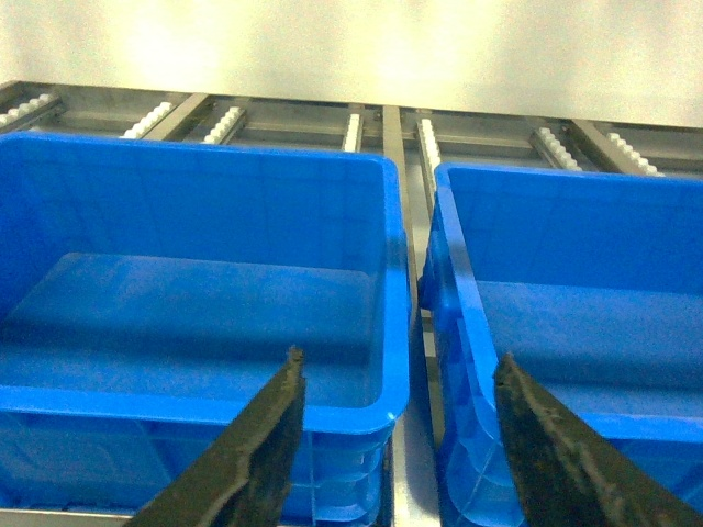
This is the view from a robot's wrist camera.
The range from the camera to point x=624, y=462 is 2.8 in.
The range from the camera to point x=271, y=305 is 20.3 in.
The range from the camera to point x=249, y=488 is 2.6 in.
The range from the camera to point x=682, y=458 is 9.8 in.
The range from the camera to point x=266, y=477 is 2.9 in.
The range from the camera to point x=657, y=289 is 22.3 in.
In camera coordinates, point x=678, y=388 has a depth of 18.3 in.
